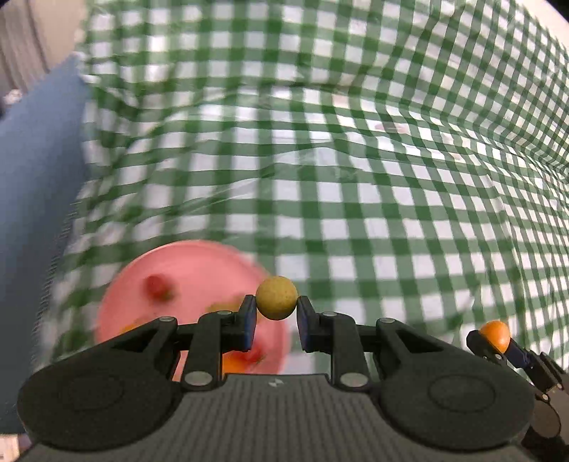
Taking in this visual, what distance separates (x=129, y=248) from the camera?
0.968 feet

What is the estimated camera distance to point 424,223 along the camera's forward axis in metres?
0.362

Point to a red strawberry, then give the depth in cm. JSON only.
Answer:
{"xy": [157, 287], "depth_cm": 25.8}

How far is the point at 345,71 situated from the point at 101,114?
0.433m

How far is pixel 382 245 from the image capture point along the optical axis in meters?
0.340

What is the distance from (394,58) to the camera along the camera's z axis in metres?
0.404

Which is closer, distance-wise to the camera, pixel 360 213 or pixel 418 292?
pixel 418 292

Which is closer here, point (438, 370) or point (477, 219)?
point (438, 370)

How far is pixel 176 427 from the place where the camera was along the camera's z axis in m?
0.041

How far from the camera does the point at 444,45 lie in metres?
0.364

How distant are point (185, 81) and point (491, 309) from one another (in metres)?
0.649

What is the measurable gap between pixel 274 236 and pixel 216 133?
0.682 feet

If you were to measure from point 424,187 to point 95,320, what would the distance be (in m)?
0.518

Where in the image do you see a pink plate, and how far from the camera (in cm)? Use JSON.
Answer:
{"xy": [199, 263], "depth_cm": 28.8}

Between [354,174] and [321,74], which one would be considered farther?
[321,74]

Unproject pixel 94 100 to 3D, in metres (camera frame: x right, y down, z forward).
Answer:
(-0.260, -0.196, 0.270)

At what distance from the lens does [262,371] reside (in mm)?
239

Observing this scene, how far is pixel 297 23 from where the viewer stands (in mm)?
355

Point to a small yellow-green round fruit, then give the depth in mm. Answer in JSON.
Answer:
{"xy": [276, 297], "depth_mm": 132}

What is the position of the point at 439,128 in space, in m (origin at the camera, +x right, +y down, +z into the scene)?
(0.367, -0.249, 0.480)
